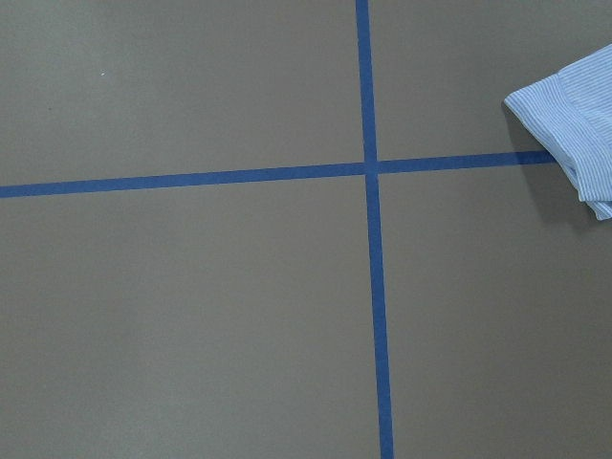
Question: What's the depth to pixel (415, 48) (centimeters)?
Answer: about 34.8 cm

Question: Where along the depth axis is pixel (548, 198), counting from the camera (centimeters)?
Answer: about 33.3 cm

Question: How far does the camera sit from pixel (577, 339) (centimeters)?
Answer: about 32.7 cm

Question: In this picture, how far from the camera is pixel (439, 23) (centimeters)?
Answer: about 34.8 cm

